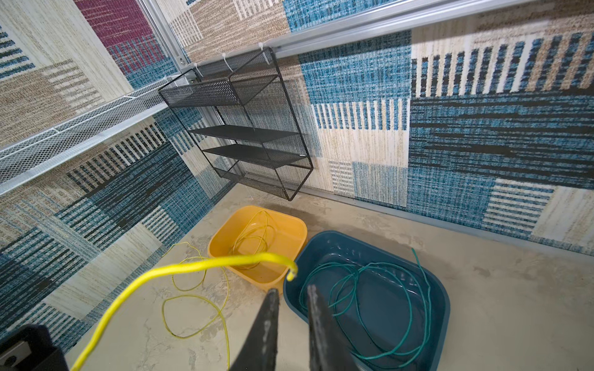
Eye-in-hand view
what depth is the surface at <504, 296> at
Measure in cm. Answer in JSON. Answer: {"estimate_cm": 33.2}
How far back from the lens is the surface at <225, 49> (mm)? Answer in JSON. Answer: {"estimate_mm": 538}
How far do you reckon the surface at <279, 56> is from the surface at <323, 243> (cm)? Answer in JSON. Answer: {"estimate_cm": 36.9}
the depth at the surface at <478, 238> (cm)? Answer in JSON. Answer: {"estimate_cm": 40.5}
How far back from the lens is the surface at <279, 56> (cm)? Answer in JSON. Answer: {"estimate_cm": 40.6}
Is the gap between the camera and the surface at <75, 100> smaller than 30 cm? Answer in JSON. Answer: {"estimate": false}
